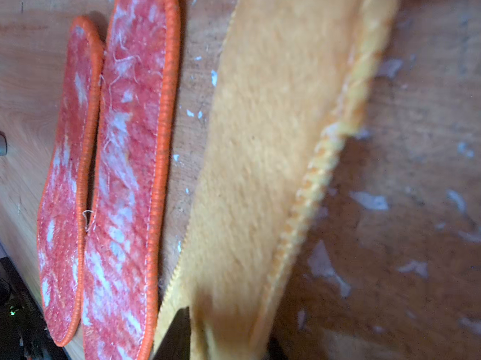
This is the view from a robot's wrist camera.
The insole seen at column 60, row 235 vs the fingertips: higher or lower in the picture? In the picture, the insole seen at column 60, row 235 appears higher than the fingertips.
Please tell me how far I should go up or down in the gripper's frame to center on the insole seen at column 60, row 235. The gripper should go 3.0 cm down.
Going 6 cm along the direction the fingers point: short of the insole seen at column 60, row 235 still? Yes
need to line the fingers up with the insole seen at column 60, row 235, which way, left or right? It's left for the insole seen at column 60, row 235.
